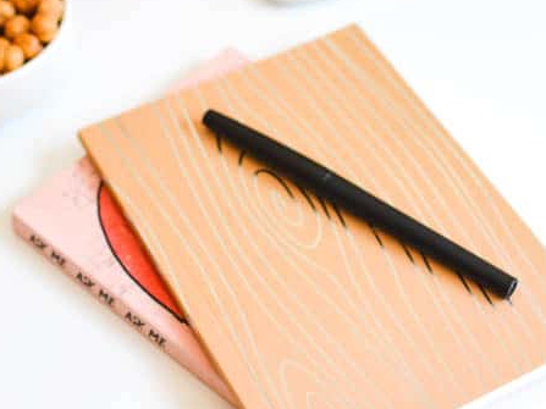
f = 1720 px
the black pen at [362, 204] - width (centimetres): 1.2
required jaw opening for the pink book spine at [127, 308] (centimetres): 1.3
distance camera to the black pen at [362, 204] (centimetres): 72.4
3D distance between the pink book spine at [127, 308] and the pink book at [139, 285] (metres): 0.011
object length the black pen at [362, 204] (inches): 5.9
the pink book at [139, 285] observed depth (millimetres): 710
